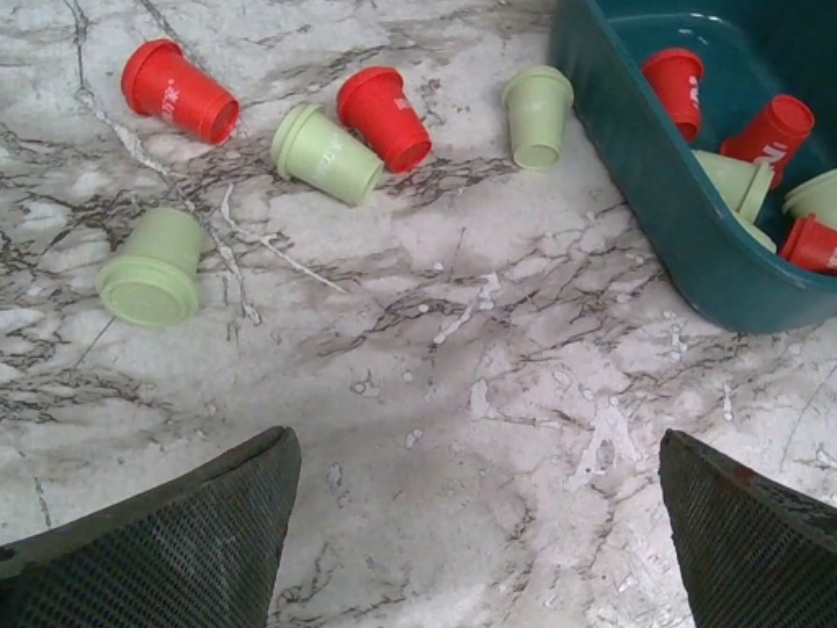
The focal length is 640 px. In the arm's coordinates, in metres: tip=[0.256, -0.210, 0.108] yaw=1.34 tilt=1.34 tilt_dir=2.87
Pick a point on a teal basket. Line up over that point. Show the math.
Teal basket: at (798, 35)
Where the gripper would land: (415, 535)
Offset right in the picture: about 0.207 m
Offset up in the picture: about 0.289 m
Picture right, in the arm's axes = (cos(yaw), sin(yaw)) = (cos(1.34), sin(1.34)) = (0.229, 0.973)
Picture up, in the arm's axes = (-sin(yaw), cos(yaw)) = (-0.973, 0.229)
Move = offset right * picture right + offset up * picture up = 0.207 * (0.229, 0.973) + 0.289 * (-0.973, 0.229) = (-0.234, 0.268) m
Goal = tip + move = (0.256, -0.210) + (-0.234, 0.268) = (0.022, 0.058) m
Distance to move = sqrt((-0.234)^2 + 0.268^2) = 0.356 m
Lined up to begin with (within 0.02 m)? 0.356 >= 0.02, so no
